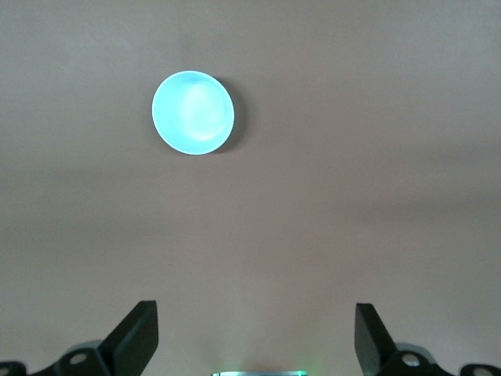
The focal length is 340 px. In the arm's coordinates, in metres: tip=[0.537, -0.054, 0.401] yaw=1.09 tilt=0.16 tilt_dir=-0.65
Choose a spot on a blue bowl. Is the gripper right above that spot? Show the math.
Blue bowl: pixel (193, 105)
Where the gripper would land: (279, 156)
Offset right in the image: about -0.132 m
Offset up in the image: about 0.082 m
Image right, in the arm's axes = (cos(yaw), sin(yaw)) = (cos(1.09), sin(1.09)) = (0.462, 0.887)
Image up, in the arm's axes = (-sin(yaw), cos(yaw)) = (-0.887, 0.462)
Move = offset right * image right + offset up * image up = -0.132 * (0.462, 0.887) + 0.082 * (-0.887, 0.462) = (-0.134, -0.079) m
Target = tip + move = (0.537, -0.054) + (-0.134, -0.079) = (0.403, -0.133) m
Distance to move = sqrt((-0.134)^2 + (-0.079)^2) = 0.156 m
Lined up (within 0.02 m)? 0.156 >= 0.02, so no
